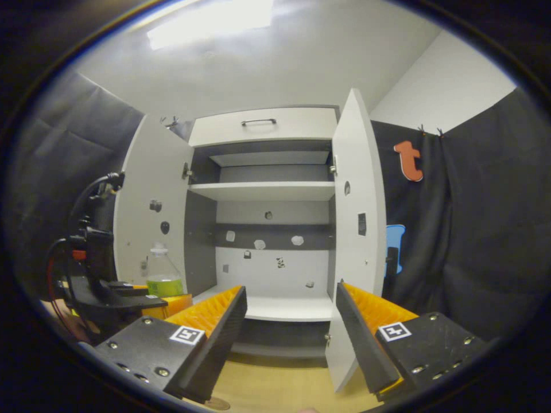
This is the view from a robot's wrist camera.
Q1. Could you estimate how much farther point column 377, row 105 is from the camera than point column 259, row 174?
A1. Point column 377, row 105 is farther by 94.6 centimetres.

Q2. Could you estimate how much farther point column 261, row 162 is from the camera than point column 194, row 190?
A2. Point column 261, row 162 is farther by 18.4 centimetres.

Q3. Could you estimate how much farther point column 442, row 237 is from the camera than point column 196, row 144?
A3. Point column 442, row 237 is farther by 17.2 centimetres.

